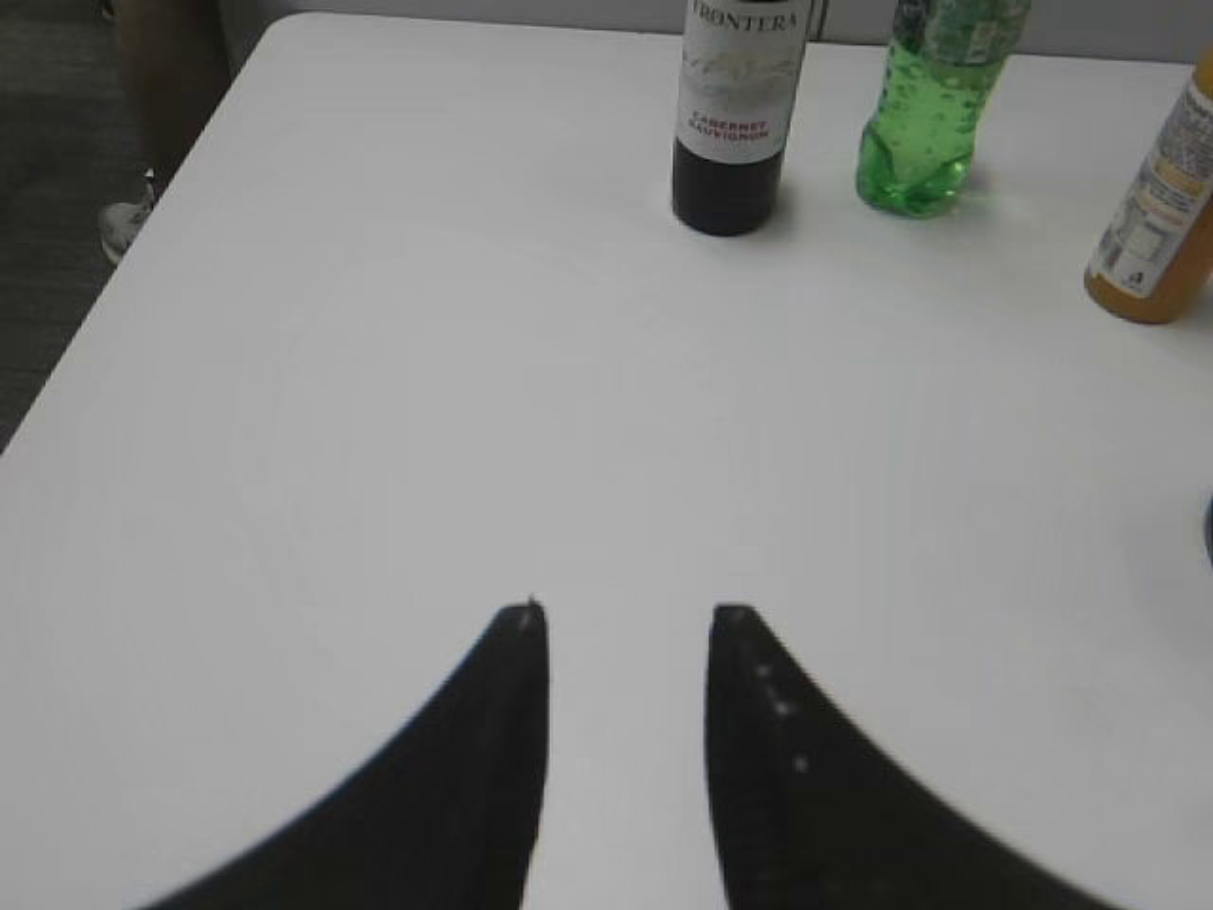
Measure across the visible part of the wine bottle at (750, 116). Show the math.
True size ≈ 6.0 cm
Edge pixels: (677, 109), (792, 121)
Size in the image = √((792 - 677)² + (121 - 109)²) = 116 px
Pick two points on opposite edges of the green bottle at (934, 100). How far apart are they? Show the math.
True size ≈ 5.5 cm
Edge pixels: (882, 86), (983, 113)
Size in the image = √((983 - 882)² + (113 - 86)²) = 105 px
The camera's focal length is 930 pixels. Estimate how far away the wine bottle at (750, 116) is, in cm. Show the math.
Distance from the camera = focal length × true size / size in the image = 930 × 6.0 / 116 = 48.1 cm
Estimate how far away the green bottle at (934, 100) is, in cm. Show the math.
Distance from the camera = focal length × true size / size in the image = 930 × 5.5 / 105 = 48.7 cm
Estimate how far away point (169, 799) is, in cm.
33.2
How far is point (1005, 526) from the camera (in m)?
0.405
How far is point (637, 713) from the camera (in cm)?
35.1
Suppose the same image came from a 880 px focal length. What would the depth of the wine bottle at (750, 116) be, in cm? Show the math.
Distance from the camera = focal length × true size / size in the image = 880 × 6.0 / 116 = 45.5 cm
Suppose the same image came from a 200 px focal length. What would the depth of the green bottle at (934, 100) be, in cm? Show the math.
Distance from the camera = focal length × true size / size in the image = 200 × 5.5 / 105 = 10.5 cm
